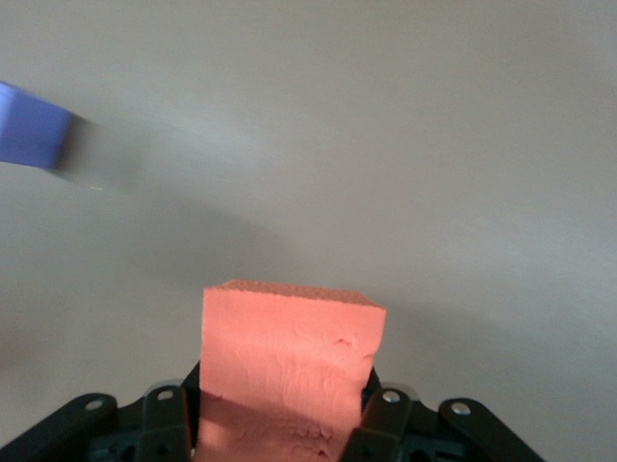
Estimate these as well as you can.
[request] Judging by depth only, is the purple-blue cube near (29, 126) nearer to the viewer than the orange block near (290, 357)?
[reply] No.
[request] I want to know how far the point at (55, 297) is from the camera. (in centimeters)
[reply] 35.5
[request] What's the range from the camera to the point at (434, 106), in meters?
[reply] 0.299
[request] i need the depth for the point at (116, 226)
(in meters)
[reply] 0.343
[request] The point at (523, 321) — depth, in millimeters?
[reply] 297
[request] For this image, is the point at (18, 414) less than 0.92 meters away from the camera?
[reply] Yes.
